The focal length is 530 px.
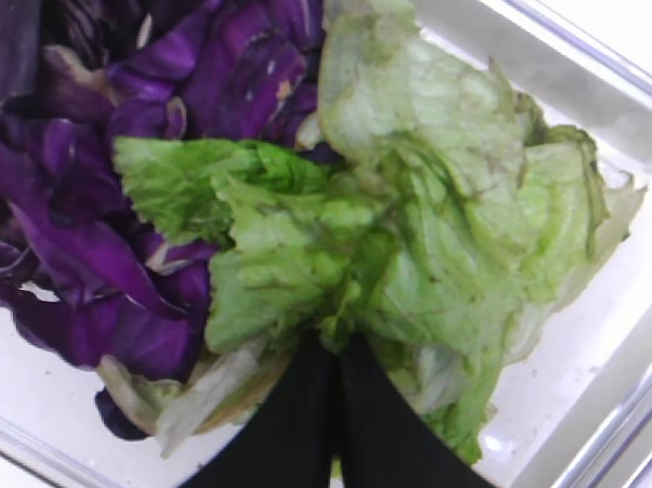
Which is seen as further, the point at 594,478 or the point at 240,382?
the point at 594,478

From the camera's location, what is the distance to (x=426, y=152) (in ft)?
0.376

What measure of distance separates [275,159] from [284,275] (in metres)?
0.027

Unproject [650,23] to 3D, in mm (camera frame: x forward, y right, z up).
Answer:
(137, 86, 58)

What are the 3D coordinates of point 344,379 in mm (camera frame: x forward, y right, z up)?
(95, 3, -24)

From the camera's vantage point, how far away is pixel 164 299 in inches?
5.27

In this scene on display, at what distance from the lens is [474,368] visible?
0.390 feet

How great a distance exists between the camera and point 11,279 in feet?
0.473

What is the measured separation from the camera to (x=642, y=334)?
0.154 metres

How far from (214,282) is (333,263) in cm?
2.6

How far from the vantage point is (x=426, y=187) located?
0.112 metres

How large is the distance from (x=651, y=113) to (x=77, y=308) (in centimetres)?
15.9

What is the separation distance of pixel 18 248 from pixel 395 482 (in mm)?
123

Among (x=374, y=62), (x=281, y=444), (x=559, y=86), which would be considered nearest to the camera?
(x=281, y=444)

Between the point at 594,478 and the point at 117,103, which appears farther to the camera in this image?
the point at 594,478

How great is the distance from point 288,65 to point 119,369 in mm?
85

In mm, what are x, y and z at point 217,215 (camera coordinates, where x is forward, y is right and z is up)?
(126, -26, 7)

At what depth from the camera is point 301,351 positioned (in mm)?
106

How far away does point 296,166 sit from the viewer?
0.120 meters

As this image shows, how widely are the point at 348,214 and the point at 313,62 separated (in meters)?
0.038

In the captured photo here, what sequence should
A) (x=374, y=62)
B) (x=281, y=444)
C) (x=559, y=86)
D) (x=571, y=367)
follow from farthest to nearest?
(x=571, y=367) > (x=559, y=86) > (x=374, y=62) > (x=281, y=444)

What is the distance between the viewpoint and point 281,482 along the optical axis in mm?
66
